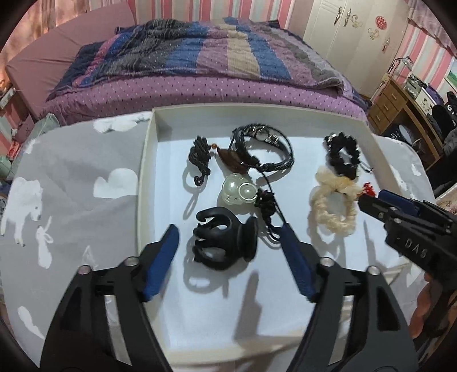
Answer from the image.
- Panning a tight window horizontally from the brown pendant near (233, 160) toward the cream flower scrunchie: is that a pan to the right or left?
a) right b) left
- a
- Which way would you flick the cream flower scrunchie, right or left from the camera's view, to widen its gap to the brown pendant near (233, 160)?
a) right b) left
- a
